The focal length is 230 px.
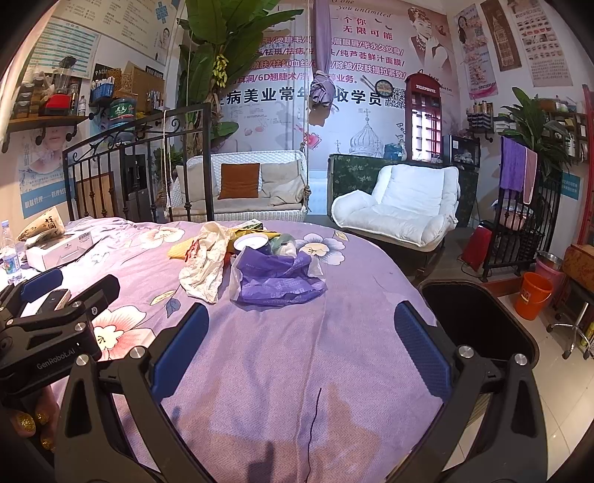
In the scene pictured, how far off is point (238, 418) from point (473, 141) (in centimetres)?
336.6

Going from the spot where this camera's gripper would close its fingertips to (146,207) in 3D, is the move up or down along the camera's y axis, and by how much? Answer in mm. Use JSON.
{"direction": "up", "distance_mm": 225}

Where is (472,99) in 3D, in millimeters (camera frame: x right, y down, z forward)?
(2320, -1916, 1992)

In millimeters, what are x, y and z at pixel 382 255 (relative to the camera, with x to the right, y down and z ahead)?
(182, 32, 491)

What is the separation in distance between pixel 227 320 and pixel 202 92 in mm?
2361

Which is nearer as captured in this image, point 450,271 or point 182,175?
point 450,271

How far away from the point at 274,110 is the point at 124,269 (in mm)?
2629

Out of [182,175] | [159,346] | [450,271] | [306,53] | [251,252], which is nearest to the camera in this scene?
[159,346]

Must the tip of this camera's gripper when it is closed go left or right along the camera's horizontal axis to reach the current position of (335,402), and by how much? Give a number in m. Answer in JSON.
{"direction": "right", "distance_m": 0.030}

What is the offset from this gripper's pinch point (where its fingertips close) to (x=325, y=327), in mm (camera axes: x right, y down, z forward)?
(30, 74, 148)

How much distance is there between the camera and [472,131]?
2.10 metres

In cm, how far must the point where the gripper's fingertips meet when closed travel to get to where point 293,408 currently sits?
12.1

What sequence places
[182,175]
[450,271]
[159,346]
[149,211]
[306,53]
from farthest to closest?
[306,53], [182,175], [450,271], [149,211], [159,346]

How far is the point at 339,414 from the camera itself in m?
0.16

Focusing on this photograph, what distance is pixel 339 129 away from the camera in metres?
2.53

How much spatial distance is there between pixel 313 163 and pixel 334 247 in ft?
7.75

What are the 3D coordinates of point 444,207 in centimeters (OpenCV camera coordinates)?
(114.0, -26.4, 155.7)

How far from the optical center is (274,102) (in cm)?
241.5

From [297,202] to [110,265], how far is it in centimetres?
133.8

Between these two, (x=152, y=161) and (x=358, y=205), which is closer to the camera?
(x=358, y=205)

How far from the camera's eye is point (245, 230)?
481mm

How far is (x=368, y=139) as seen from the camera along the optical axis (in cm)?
256.3

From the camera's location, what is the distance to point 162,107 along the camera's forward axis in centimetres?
199.3

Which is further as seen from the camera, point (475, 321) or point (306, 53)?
point (306, 53)

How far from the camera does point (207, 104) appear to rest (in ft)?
2.86

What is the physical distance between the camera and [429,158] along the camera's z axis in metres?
2.51

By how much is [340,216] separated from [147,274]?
4.076 feet
